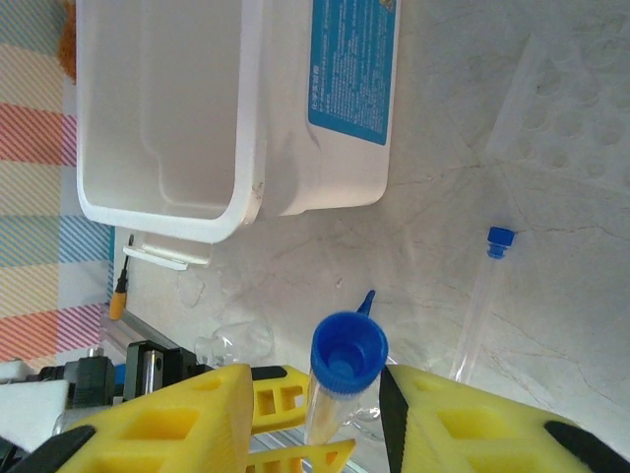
Closer to the gripper's fingertips: the blue label or the blue cap @ (348, 349)?

blue cap

in the photo, which way should the gripper shift sideways to get out of the way of the white bin @ (202, 138)?

right

The blue cap @ (348, 349) is fixed. To meet it, should the white bin @ (202, 138) go farther from the camera or closer to the camera? Reply with one of those two words.

closer

Relative to the blue label, is the white bin @ (202, 138) up or down in the image?

down

